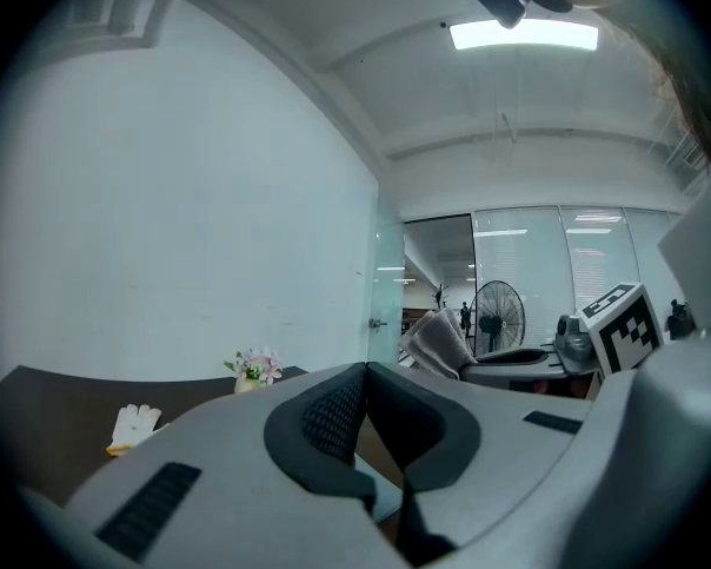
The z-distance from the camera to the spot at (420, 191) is 2.559 m.
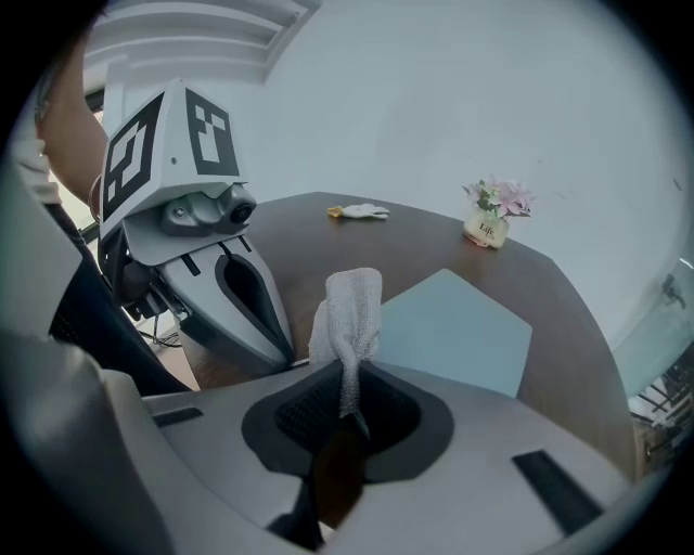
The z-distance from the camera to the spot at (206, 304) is 0.075 m.
